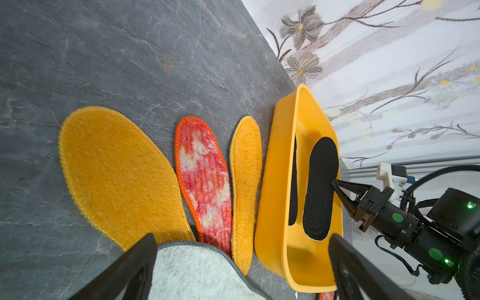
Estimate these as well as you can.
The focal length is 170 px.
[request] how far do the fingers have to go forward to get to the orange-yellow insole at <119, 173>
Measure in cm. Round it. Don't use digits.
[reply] Seven centimetres.
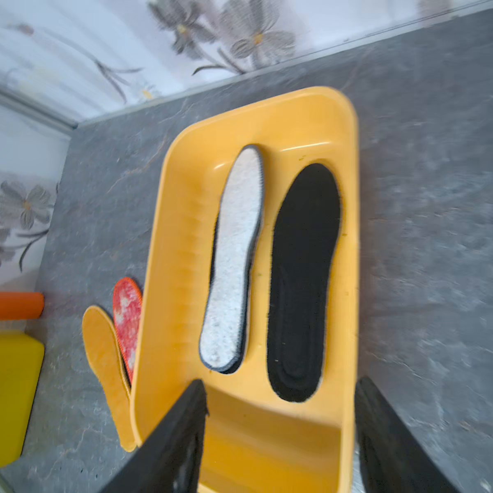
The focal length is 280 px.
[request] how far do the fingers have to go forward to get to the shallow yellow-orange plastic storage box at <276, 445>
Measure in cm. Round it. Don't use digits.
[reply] Eleven centimetres.
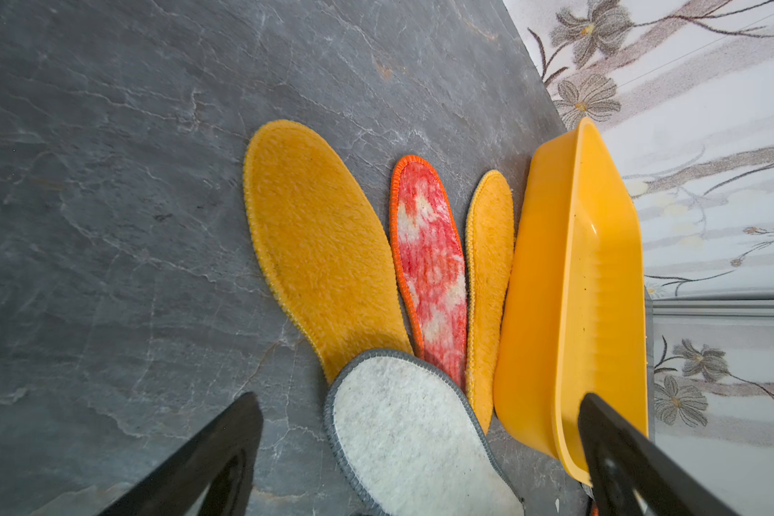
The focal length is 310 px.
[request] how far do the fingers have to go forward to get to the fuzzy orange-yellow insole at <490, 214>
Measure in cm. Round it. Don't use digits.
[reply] Twenty-two centimetres.
